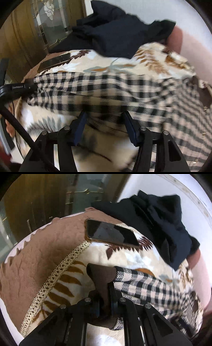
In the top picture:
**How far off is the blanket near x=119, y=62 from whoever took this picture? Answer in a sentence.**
The distance between the lens and the blanket near x=119, y=62 is 0.236 m.

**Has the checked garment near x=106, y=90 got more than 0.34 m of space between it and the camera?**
No.

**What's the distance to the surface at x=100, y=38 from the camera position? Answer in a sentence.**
The distance from the camera to the surface at x=100, y=38 is 0.239 m.

